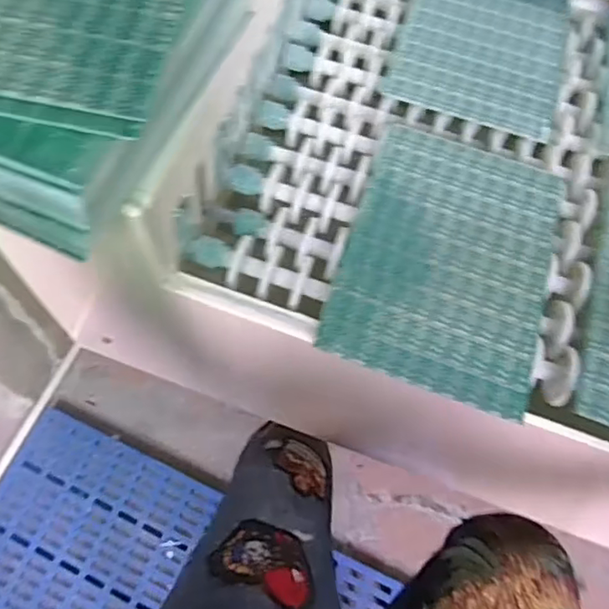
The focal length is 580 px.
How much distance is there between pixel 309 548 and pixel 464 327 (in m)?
0.319

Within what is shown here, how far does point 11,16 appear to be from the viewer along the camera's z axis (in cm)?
27.2

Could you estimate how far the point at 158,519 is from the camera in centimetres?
117.6

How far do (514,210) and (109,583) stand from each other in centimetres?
106.6

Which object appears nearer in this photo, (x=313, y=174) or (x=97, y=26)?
(x=97, y=26)

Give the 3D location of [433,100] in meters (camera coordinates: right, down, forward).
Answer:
(0.108, -0.171, 0.480)

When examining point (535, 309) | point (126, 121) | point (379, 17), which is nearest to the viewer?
point (126, 121)

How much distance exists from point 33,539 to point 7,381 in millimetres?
315

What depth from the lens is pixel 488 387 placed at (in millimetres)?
393

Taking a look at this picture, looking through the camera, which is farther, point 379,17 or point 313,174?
point 379,17

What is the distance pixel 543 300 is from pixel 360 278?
12.9 cm

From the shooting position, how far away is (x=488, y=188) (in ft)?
1.479

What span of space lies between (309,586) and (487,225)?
0.377 metres

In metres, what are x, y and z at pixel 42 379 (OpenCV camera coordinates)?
(-0.573, 0.160, 1.266)

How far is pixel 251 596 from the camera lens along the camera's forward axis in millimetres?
530

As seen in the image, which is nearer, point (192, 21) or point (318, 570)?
point (192, 21)

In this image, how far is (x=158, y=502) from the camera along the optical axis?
1.188m

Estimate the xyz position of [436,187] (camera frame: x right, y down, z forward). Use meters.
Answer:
(0.100, -0.091, 0.446)

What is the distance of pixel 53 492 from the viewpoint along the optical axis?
1.184 m

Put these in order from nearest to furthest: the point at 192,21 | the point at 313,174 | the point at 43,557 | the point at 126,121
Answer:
the point at 126,121 < the point at 192,21 < the point at 313,174 < the point at 43,557

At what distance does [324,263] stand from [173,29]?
0.668 ft

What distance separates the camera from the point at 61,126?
0.254 metres

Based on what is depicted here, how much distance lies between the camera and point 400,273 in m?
0.417
